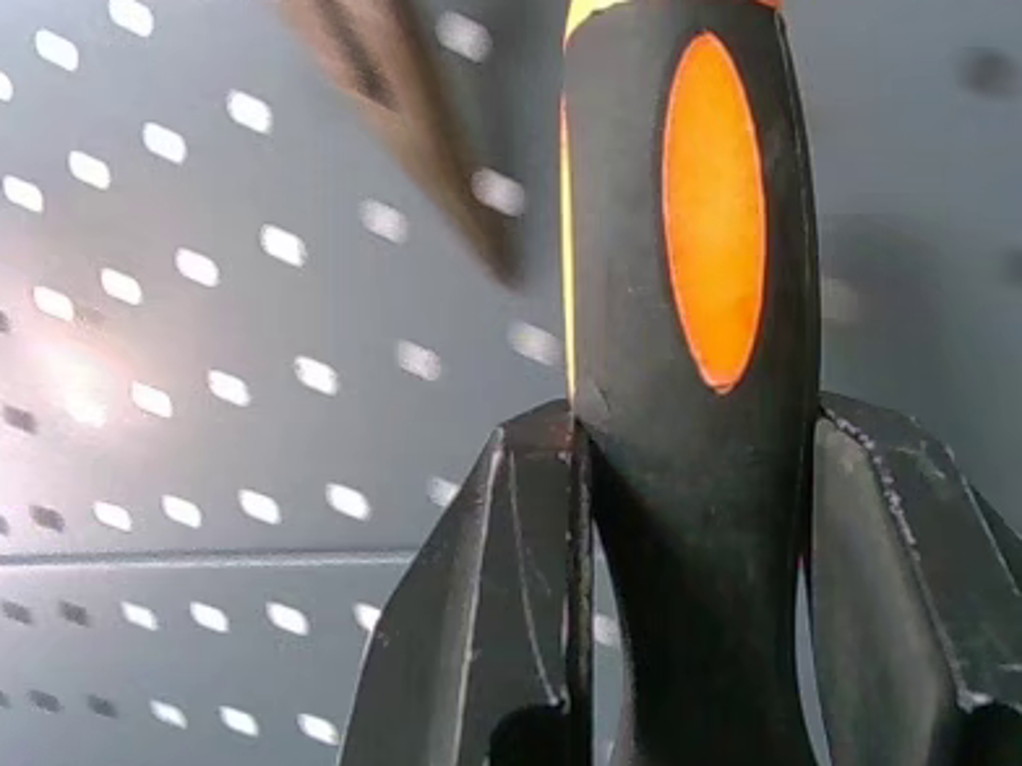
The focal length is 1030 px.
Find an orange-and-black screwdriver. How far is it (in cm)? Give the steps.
Position in the image: (686, 235)
Opposite edges: (573, 405), (815, 397)
Size in pixels = sqrt((815 - 573)^2 + (405 - 397)^2) = 242 px
Actual size ≈ 2.1 cm
Distance from the camera = focal length * actual size / size in pixels = 1030 * 2.1 / 242 = 8.9 cm
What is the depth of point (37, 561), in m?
0.244
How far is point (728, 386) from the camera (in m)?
0.086
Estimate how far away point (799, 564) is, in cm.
9.1
